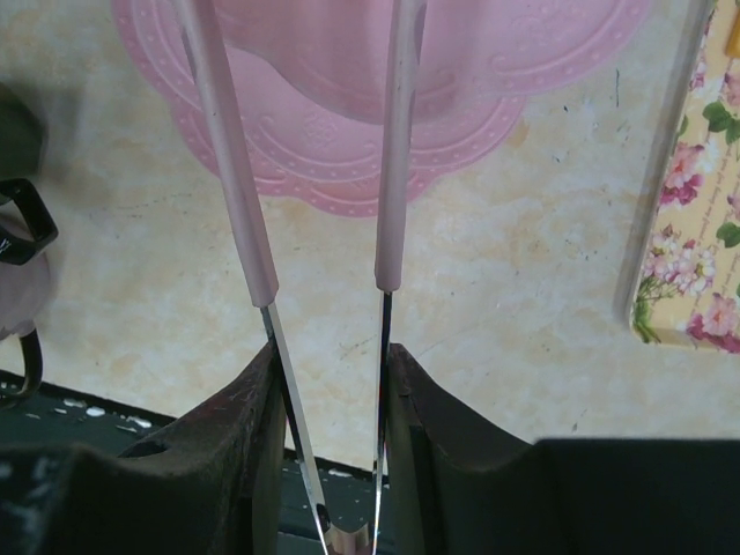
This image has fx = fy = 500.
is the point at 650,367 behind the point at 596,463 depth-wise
yep
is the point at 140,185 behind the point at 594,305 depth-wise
nope
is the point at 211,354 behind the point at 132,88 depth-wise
yep
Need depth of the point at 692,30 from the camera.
13.6 inches
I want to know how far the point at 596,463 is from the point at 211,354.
13.8 inches
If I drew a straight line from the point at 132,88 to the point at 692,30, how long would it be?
14.7 inches
